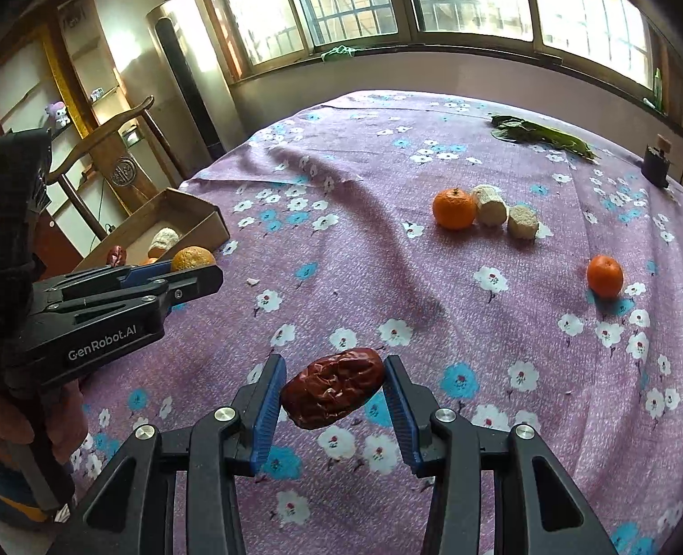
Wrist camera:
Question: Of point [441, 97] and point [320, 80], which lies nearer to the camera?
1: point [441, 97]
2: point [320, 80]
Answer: 1

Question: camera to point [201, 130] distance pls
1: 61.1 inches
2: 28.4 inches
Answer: 1

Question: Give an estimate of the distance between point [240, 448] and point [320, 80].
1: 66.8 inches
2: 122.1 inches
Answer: 1

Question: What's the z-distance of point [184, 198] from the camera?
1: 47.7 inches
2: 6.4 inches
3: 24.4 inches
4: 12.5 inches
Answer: 4

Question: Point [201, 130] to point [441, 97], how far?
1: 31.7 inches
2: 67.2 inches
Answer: 2

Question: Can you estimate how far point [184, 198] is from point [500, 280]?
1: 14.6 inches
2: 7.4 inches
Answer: 1

